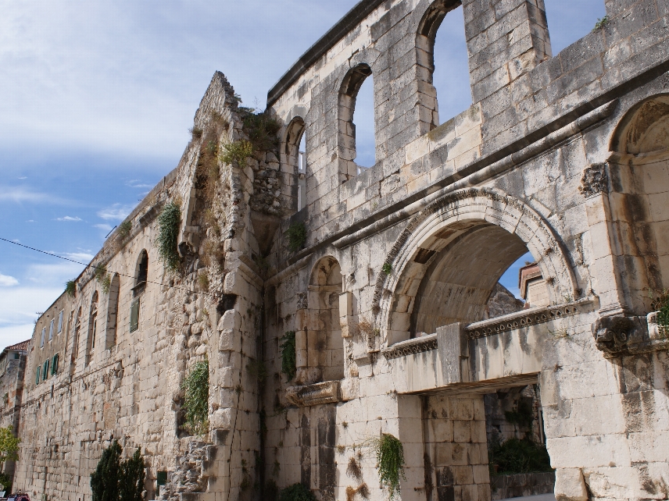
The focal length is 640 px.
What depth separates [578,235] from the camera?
5928mm

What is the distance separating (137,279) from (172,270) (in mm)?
2940

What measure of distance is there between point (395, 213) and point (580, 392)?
3.33 m

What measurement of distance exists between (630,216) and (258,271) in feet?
21.1

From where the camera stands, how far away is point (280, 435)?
9.62m

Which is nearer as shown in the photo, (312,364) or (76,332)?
(312,364)

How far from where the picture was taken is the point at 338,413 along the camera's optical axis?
8555 millimetres

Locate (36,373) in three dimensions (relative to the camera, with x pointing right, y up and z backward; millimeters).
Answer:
(-11077, -4572, -23660)

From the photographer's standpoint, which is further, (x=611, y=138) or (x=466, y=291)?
(x=466, y=291)

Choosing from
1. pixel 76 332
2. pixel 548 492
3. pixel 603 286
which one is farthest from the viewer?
pixel 76 332

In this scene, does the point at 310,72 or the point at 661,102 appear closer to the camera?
the point at 661,102

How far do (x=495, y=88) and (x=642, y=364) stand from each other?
3450 mm

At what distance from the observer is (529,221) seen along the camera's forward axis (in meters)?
6.40

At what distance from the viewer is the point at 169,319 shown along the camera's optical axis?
12.0m

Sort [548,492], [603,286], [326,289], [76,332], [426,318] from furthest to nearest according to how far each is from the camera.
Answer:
[76,332] → [548,492] → [326,289] → [426,318] → [603,286]

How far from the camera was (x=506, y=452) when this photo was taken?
46.3ft

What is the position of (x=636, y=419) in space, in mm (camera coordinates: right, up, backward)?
(2479, -1389, -5241)

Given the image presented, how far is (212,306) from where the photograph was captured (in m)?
10.4

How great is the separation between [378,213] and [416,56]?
214 cm

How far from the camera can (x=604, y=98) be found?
19.4 feet

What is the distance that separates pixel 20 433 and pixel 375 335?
20757 millimetres

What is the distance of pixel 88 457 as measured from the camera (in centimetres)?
1520

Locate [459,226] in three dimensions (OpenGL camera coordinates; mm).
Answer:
(1481, 282, -7535)
